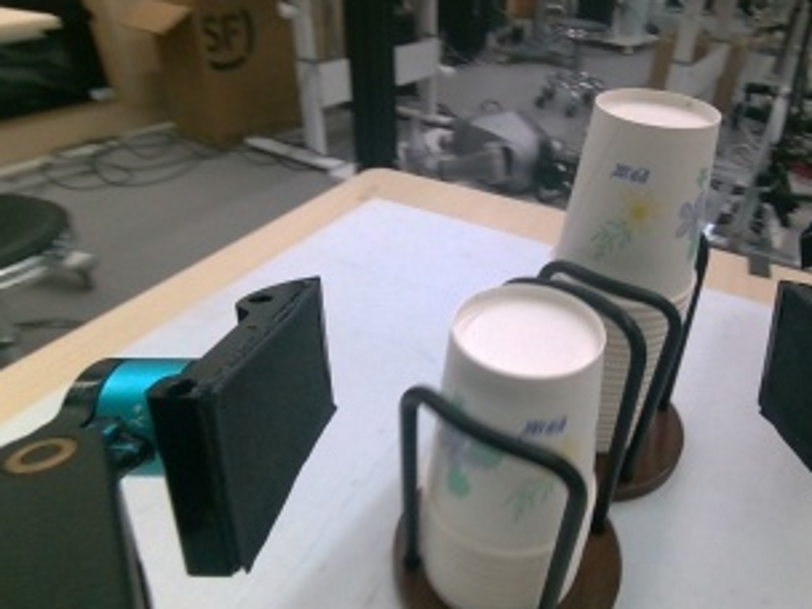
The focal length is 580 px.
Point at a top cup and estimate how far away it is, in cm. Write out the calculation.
Position in the image: (634, 217)
Opposite edges: (620, 278), (670, 92)
Size in the image = √((670 - 620)² + (278 - 92)²) = 193 px
Actual size ≈ 8.8 cm
Depth = focal length × actual size / size in the image = 580 × 8.8 / 193 = 26.4 cm
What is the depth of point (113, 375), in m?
0.079
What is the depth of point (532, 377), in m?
0.185
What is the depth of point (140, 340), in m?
0.394
